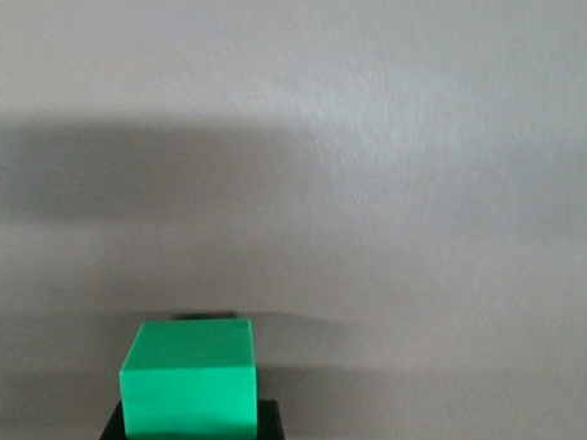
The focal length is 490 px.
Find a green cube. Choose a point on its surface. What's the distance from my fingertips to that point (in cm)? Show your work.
Where the fingertips would meet: at (197, 426), depth ≈ 16.4 cm
Green cube: at (189, 379), depth ≈ 12.7 cm
Ahead = object depth − fingertip depth = 12.7 − 16.4 = -3.7 cm
Right of the fingertips ≈ 0.0 cm
Down from the fingertips ≈ -2.6 cm
Total distance = √(ahead² + right² + down²) = √((-3.7)² + 0.0² + (-2.6)²) = 4.5 cm
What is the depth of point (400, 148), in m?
0.155
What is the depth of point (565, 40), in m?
0.148
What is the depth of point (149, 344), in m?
0.144
